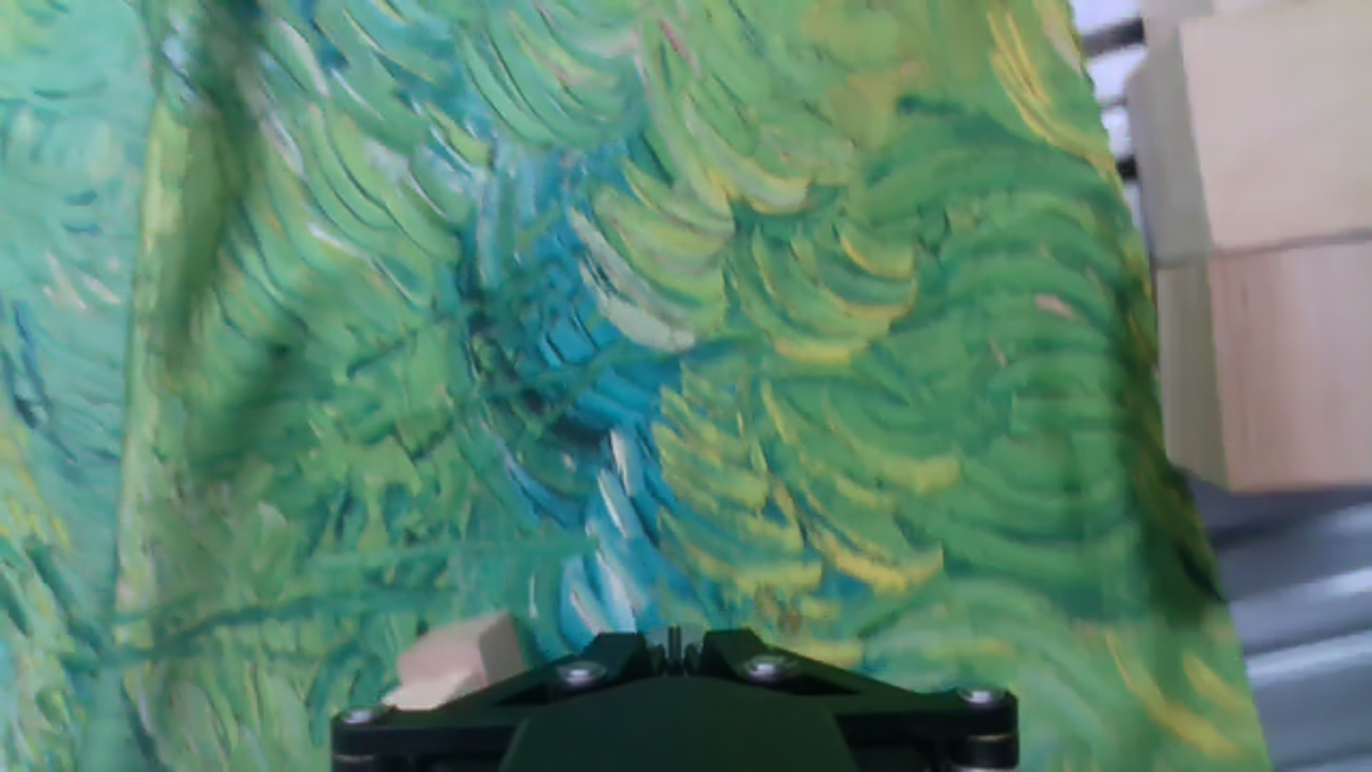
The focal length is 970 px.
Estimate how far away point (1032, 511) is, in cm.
31.2
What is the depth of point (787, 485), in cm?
32.6
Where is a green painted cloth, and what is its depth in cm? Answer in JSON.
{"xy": [592, 314], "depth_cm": 33.4}
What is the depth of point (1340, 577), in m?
0.301
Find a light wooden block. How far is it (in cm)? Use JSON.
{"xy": [1265, 314], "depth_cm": 24.4}
